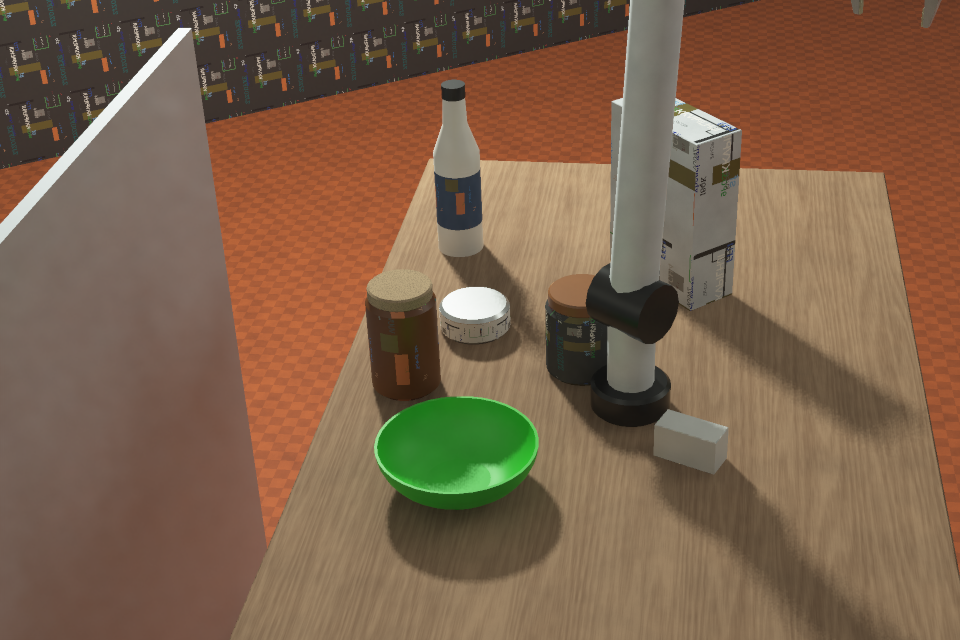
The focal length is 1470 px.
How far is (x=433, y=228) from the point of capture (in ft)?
6.609

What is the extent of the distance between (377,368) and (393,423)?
4.61 inches

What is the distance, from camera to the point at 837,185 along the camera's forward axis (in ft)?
6.823

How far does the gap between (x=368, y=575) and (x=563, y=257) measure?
651 millimetres

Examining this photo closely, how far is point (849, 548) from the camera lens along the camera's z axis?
1.419m

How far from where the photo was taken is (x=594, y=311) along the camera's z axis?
61.69 inches

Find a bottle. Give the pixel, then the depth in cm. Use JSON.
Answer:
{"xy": [457, 177], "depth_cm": 188.2}

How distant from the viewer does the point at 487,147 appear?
13.800 feet

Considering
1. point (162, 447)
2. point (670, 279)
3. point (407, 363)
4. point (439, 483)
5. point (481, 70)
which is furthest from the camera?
point (481, 70)

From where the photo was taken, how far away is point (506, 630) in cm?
134.1

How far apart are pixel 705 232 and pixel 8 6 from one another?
2.831 meters

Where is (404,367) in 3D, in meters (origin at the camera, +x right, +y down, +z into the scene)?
(-0.084, 0.053, 1.631)

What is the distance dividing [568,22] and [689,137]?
3.235 metres

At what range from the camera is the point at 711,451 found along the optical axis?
151.1 cm

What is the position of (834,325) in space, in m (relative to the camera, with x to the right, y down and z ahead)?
(0.424, 0.007, 1.764)

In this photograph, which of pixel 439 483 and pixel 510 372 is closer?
pixel 439 483

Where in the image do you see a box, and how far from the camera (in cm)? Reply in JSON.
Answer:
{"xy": [690, 441], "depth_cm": 152.0}

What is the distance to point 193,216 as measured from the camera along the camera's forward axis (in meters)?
2.212

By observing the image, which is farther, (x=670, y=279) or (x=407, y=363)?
(x=670, y=279)
